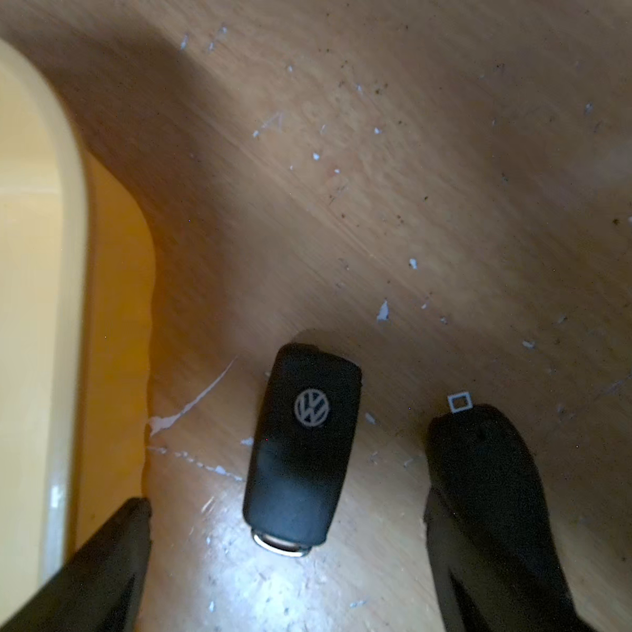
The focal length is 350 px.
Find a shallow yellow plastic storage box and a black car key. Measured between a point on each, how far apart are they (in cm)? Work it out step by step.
Shallow yellow plastic storage box: pixel (70, 218), depth ≈ 8.1 cm
Black car key: pixel (307, 436), depth ≈ 12.0 cm
Gap across the image ≈ 8.3 cm
Depth gap = 12.0 − 8.1 = 3.9 cm
Straight-line distance = √(gap across the image² + depth gap²) = √(8.3² + 3.9²) = 9.2 cm
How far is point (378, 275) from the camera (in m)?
0.14
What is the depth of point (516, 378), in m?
0.13
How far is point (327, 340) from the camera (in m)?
0.14
